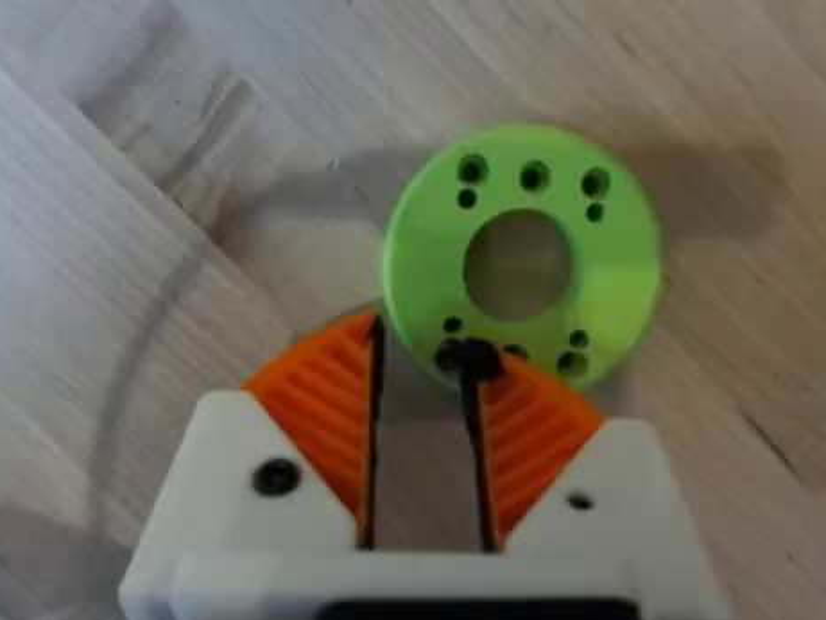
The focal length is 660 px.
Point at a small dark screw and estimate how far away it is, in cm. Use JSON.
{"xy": [278, 473], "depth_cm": 14.4}
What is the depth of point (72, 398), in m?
0.227
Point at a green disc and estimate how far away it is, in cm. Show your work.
Position in the image: (516, 169)
Opposite edges: (384, 247), (659, 262)
Size in pixels = sqrt((659 - 384)^2 + (262 - 247)^2) = 275 px
Real size: about 8.6 cm
Depth = focal length * real size / size in pixels = 660 * 8.6 / 275 = 20.6 cm
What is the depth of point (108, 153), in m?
0.216
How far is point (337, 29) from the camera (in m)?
0.211
